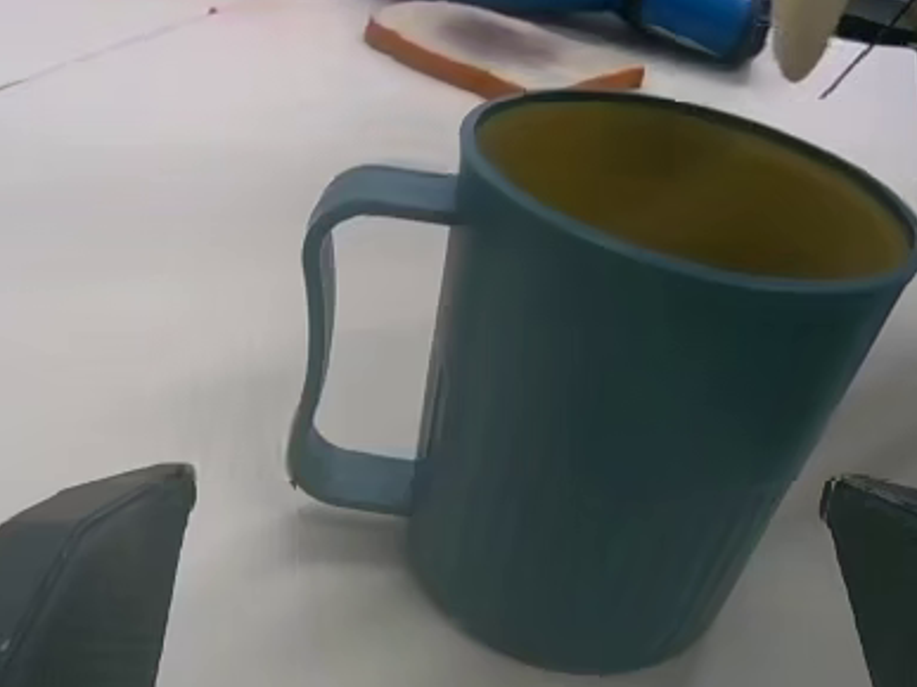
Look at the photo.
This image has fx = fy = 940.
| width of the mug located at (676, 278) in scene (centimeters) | 10 |
